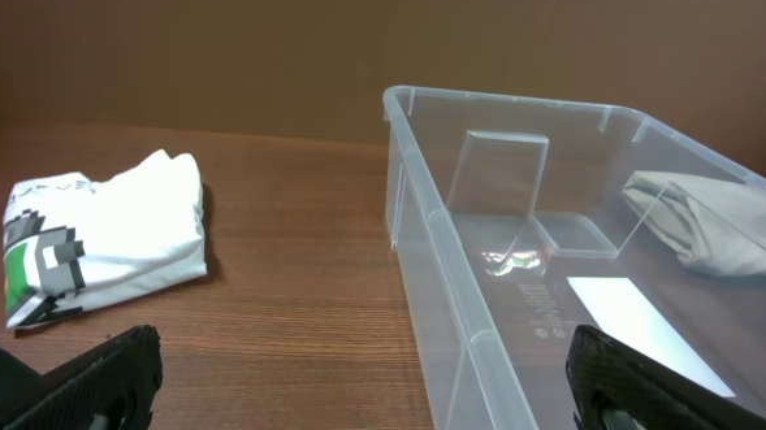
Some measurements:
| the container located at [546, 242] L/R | Right |
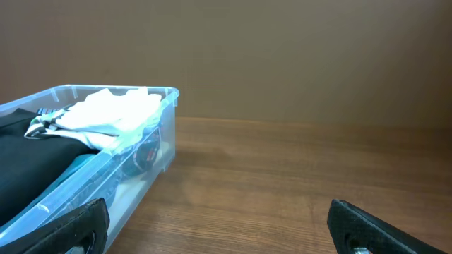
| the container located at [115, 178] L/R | Left |
